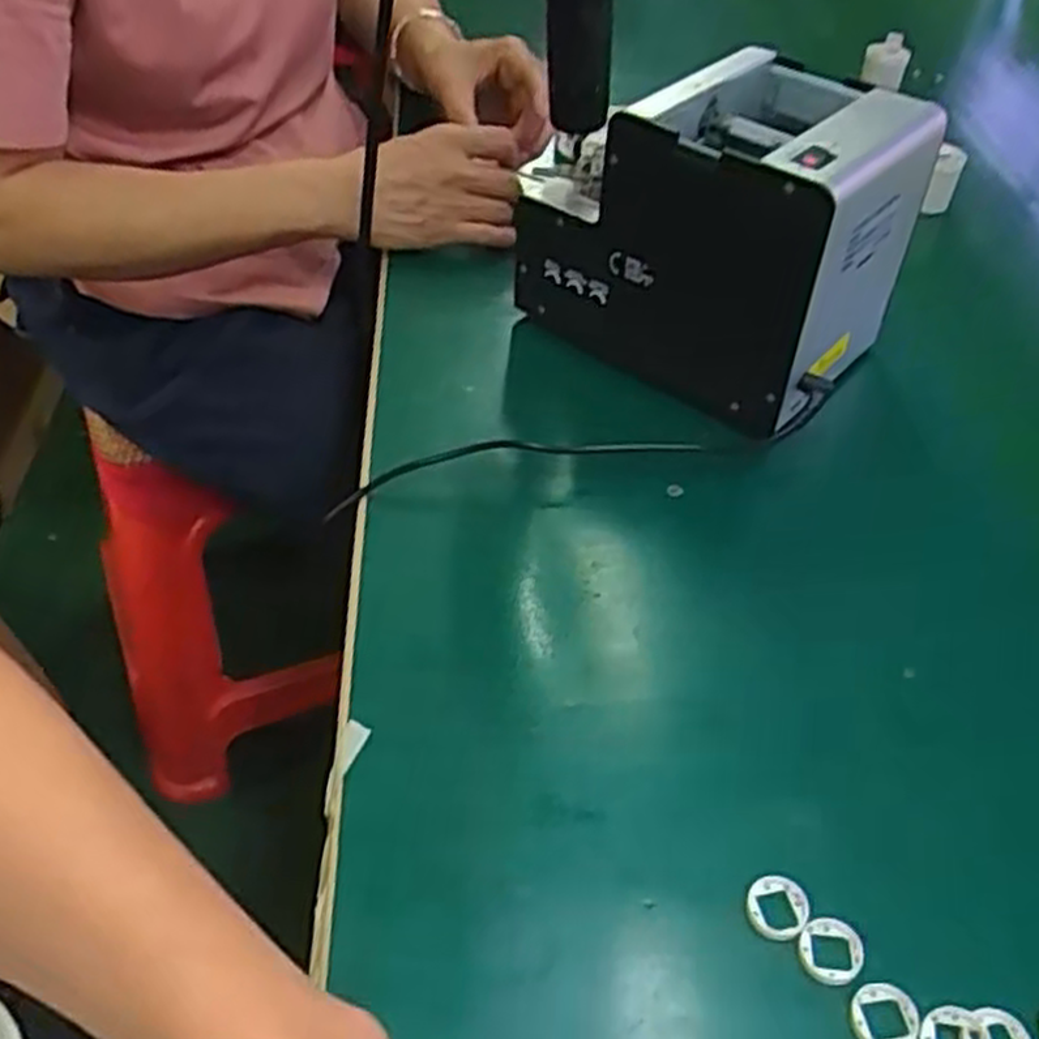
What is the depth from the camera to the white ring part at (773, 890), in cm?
36.8
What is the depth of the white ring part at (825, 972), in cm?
35.6
